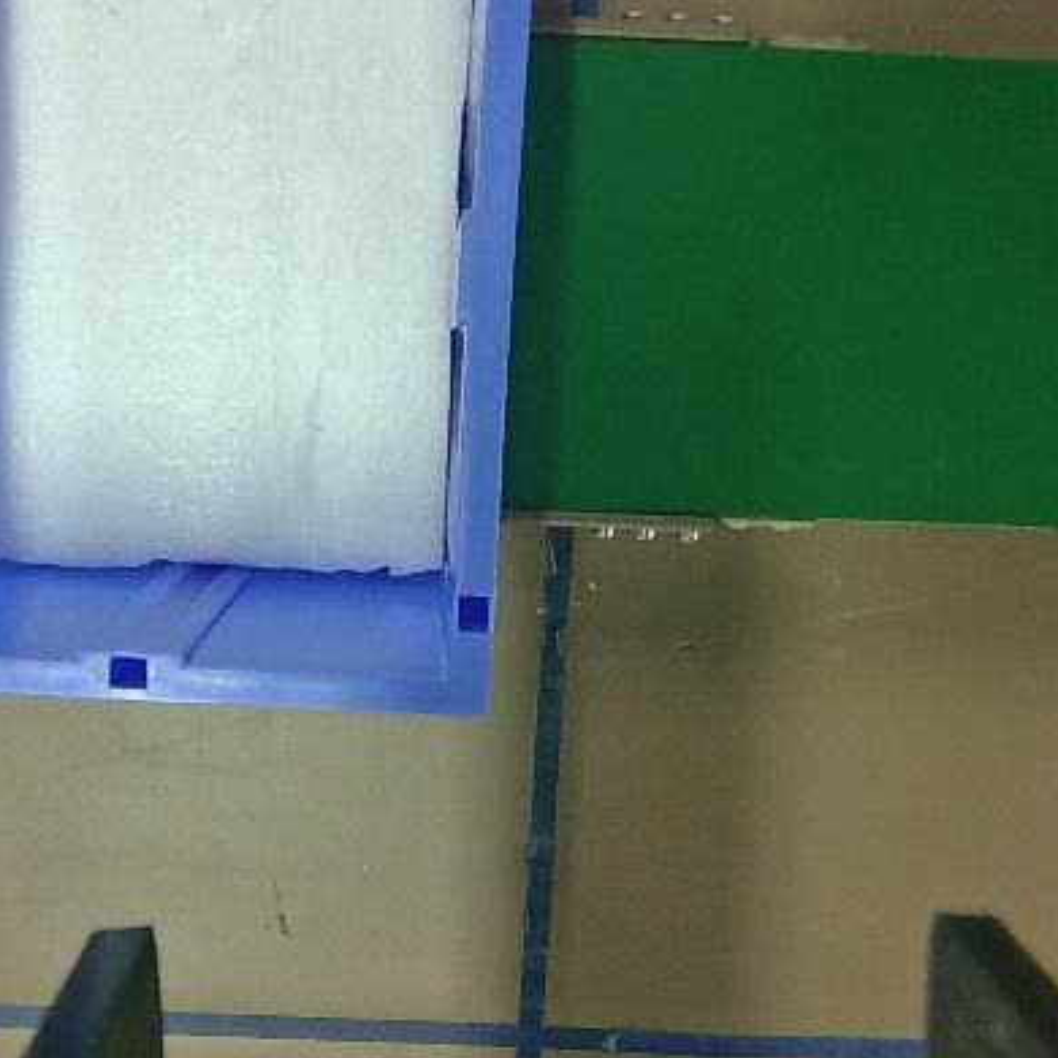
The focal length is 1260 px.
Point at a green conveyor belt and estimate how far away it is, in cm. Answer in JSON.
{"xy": [836, 286], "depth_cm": 40.3}
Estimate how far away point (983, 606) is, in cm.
49.0
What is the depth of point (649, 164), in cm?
39.7
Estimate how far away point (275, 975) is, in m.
0.509
